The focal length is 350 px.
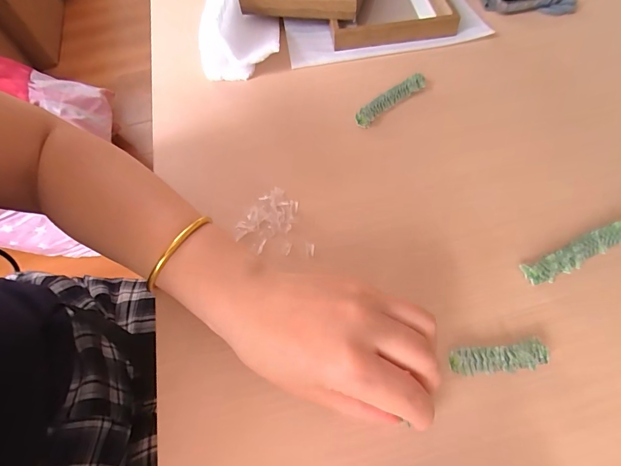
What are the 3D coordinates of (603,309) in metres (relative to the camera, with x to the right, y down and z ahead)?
(0.204, 0.053, 0.243)

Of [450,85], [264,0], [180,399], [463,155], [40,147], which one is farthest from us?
[264,0]

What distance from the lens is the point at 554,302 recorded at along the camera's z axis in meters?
0.248

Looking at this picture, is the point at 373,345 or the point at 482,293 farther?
the point at 482,293

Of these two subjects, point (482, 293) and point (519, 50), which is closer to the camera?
point (482, 293)

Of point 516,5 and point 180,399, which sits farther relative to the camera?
point 516,5

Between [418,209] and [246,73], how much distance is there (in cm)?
26.1

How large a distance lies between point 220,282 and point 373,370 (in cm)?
10.3

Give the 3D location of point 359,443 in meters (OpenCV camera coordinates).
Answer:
(0.030, 0.127, 0.211)

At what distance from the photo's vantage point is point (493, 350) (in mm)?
221

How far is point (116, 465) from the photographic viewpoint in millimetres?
341

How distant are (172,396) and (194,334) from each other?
4.1 centimetres

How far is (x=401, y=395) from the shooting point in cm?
17.0

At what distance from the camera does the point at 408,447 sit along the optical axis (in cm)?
21.0

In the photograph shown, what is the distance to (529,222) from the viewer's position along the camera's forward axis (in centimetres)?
28.2

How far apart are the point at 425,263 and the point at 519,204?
0.103 meters

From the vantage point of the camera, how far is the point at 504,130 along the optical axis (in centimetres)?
34.1

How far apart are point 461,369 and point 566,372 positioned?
0.227 feet

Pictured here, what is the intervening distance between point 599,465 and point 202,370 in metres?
0.246

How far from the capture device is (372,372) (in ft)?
0.549

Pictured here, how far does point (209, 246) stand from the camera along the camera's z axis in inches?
9.15

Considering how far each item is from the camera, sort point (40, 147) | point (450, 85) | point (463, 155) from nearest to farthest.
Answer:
point (40, 147), point (463, 155), point (450, 85)

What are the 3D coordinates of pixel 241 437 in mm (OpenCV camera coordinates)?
(-43, 128, 220)
